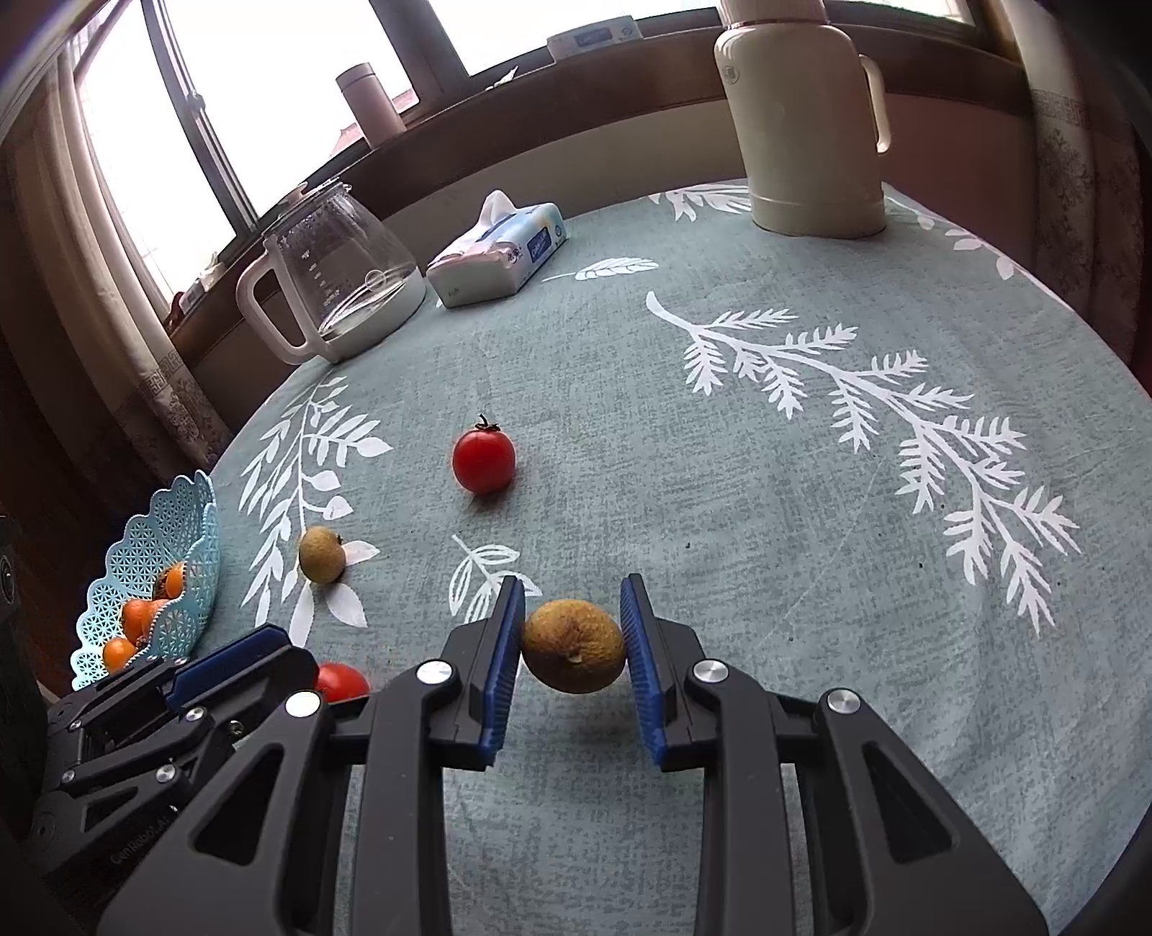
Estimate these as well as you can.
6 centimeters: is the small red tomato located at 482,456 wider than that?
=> No.
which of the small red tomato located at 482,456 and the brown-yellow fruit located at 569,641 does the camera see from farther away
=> small red tomato
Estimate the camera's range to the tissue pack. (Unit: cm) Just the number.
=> 34.3
